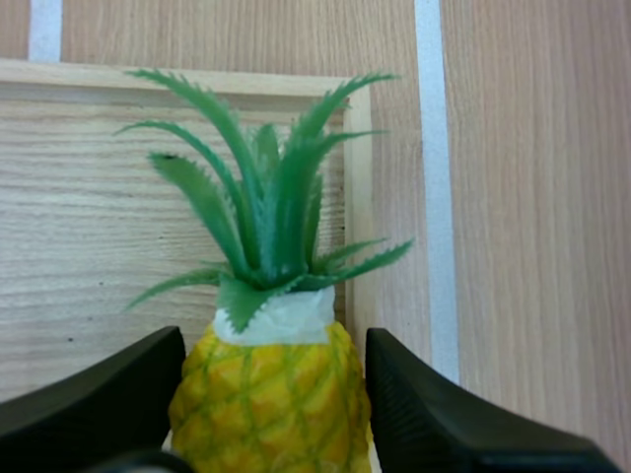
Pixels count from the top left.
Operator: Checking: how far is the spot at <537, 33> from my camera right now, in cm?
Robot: Approx. 17.8 centimeters.
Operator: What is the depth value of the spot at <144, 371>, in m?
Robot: Approx. 0.094 meters.
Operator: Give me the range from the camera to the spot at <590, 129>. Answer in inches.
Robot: Approx. 7.0 inches.
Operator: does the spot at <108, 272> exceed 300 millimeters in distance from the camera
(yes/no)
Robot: No.
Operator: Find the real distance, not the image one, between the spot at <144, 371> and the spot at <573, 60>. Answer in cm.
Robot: Approx. 21.9 centimeters.
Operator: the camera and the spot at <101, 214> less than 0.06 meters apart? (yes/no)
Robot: No.
